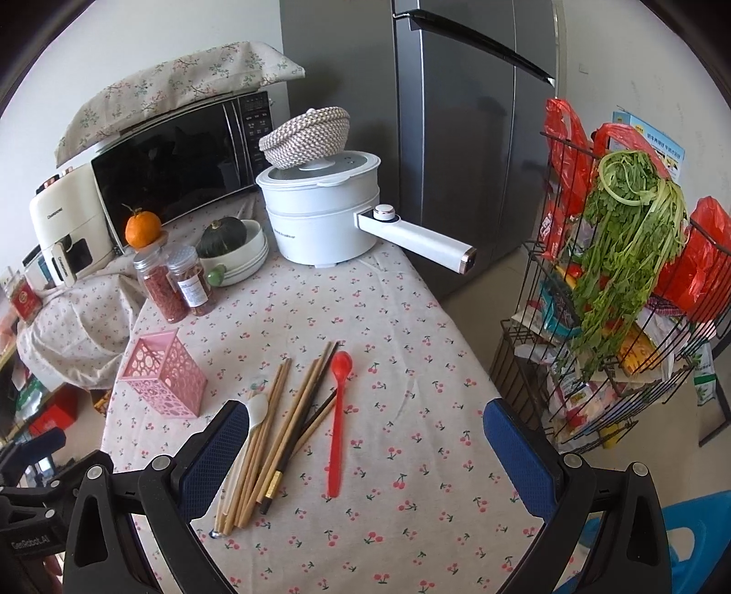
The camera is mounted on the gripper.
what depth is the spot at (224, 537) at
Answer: about 20.6 cm
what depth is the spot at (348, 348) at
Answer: about 39.3 cm
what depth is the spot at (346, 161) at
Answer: about 47.3 cm
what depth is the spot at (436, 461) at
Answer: about 26.7 cm
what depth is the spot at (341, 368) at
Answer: about 34.9 cm
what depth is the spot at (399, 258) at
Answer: about 53.9 cm
